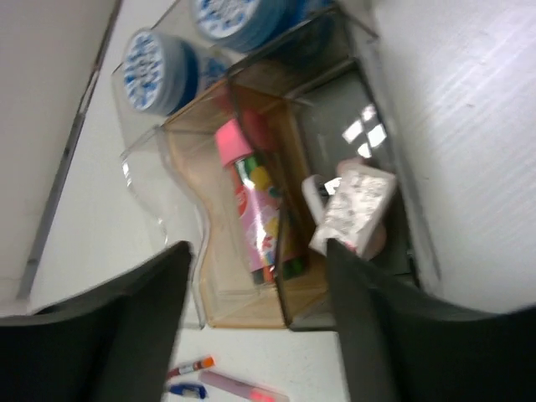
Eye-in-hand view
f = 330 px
The pink-capped marker tube at (235, 387) is out of line with the gripper, and to fix that it must be moved in the image to the right.
Horizontal side of the blue pen at (188, 389) where the fingertips appear: right
